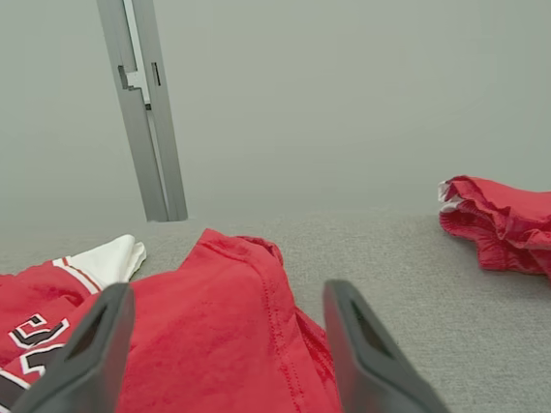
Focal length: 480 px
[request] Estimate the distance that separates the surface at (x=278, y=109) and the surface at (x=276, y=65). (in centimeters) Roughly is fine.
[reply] That's roughly 7cm.
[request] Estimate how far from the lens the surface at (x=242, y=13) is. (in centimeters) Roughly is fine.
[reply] Looks like 71cm.
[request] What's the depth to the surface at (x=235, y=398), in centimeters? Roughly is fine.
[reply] It's 25cm away.
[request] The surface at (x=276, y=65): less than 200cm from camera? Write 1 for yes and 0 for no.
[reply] 1
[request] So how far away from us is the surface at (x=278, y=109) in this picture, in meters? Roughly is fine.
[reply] 0.77m, roughly.
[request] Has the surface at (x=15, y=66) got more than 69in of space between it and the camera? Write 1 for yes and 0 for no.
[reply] 0
